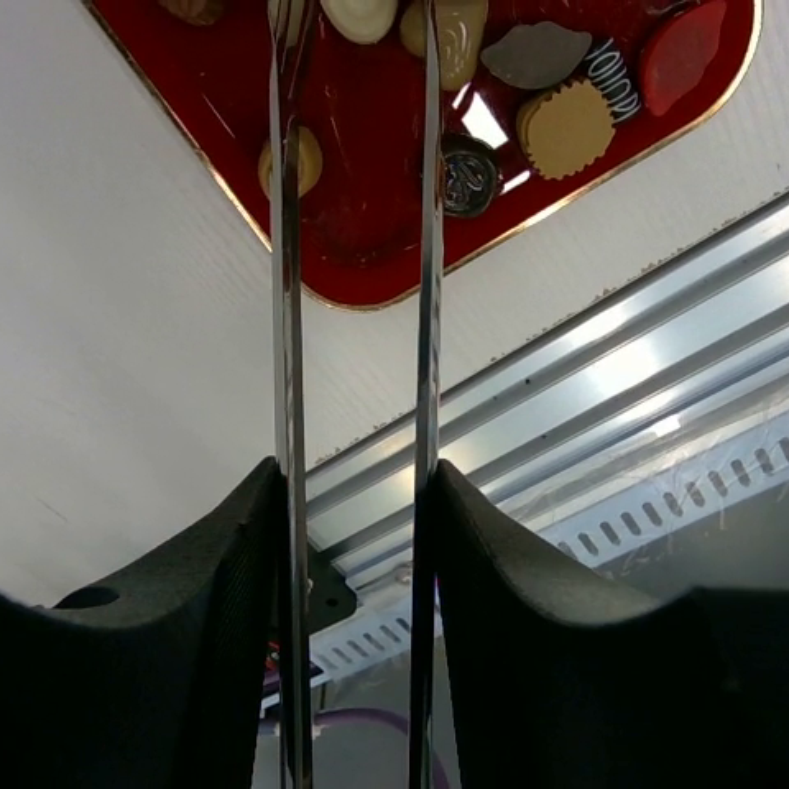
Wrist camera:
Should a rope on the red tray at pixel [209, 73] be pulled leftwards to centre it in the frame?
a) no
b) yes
a)
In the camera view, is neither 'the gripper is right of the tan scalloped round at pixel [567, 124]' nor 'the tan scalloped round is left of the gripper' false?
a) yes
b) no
b)
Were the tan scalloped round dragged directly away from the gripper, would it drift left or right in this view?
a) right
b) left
a)
